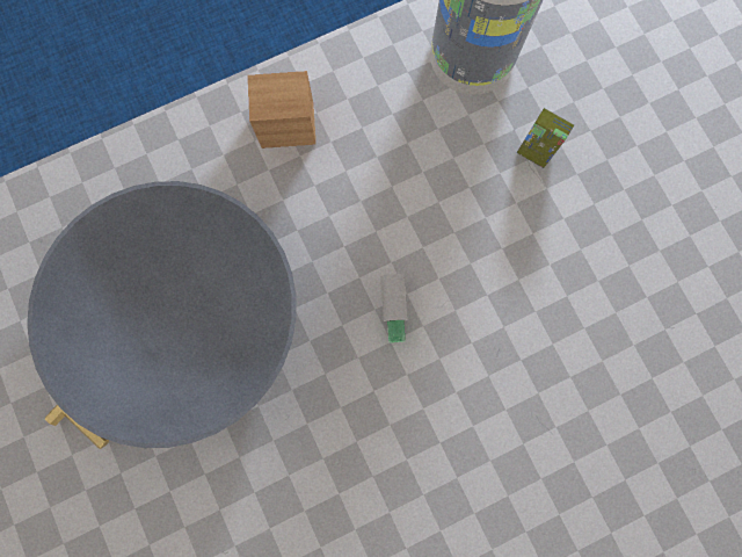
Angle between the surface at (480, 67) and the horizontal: 90 degrees
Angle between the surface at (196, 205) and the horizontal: 59 degrees
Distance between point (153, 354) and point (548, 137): 0.314m
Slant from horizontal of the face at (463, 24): 90 degrees
